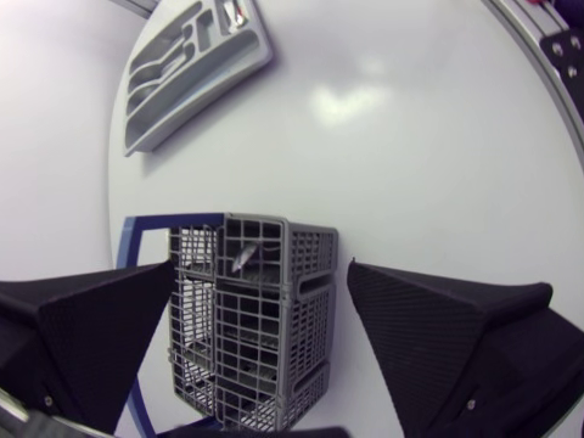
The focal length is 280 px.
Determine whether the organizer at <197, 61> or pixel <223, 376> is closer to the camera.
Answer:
pixel <223, 376>
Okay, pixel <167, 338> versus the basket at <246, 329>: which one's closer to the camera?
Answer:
the basket at <246, 329>
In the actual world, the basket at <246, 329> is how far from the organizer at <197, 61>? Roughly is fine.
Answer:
approximately 418mm
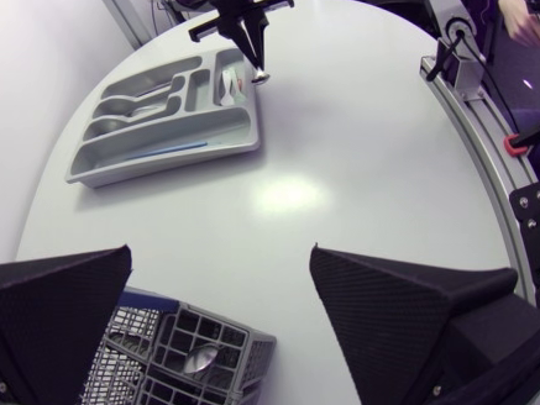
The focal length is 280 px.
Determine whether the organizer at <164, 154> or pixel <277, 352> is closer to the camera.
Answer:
pixel <277, 352>
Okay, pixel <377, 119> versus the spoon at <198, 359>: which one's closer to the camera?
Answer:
the spoon at <198, 359>
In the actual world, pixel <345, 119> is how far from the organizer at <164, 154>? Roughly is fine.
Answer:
approximately 279mm
